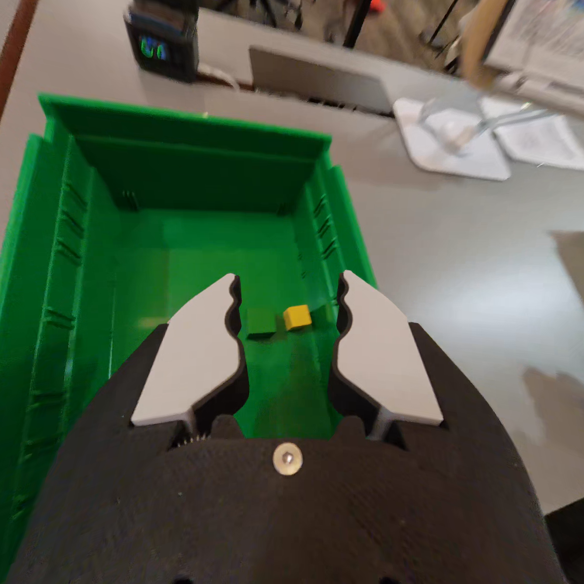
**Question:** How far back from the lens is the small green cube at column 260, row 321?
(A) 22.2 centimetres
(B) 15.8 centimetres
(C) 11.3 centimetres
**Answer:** (A)

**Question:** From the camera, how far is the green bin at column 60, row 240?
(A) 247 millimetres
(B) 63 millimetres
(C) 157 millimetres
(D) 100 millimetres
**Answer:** (C)

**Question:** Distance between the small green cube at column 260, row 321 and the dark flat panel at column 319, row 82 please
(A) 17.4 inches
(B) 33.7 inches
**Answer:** (A)

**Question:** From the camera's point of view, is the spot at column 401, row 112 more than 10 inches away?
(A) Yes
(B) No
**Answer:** (A)

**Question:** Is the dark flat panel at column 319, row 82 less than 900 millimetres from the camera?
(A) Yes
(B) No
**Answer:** (A)

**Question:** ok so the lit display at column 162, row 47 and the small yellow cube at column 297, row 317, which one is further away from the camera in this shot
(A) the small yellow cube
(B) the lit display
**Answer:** (B)

